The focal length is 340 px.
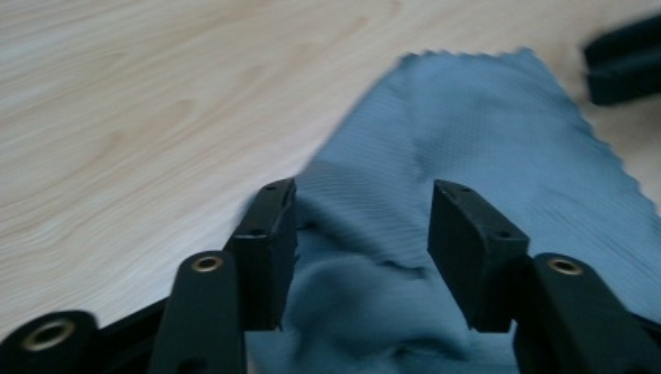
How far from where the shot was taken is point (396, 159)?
18.2 centimetres

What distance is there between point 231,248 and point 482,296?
0.181ft

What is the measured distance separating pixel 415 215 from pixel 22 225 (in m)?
0.192

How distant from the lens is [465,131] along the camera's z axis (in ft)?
0.630

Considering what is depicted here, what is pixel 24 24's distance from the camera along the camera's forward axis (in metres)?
0.231

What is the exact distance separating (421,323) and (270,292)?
0.076m

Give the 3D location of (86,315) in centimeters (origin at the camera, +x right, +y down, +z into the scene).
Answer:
(-4.2, 2.2, 5.7)

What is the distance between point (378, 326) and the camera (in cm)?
12.6

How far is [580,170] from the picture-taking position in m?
0.181

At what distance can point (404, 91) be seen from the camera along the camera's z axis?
208mm

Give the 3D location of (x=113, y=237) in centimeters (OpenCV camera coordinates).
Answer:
(-10.5, 2.4, 16.2)

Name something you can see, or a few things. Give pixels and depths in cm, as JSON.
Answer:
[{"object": "cloth", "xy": [482, 131], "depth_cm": 19.1}]

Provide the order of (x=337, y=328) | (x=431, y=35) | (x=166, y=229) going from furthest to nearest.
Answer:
(x=431, y=35), (x=166, y=229), (x=337, y=328)

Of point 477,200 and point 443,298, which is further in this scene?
point 443,298

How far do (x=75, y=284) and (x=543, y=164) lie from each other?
239 mm

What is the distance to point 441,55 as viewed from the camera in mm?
225

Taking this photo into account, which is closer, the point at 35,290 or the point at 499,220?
the point at 499,220

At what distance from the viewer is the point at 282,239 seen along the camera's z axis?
0.083m
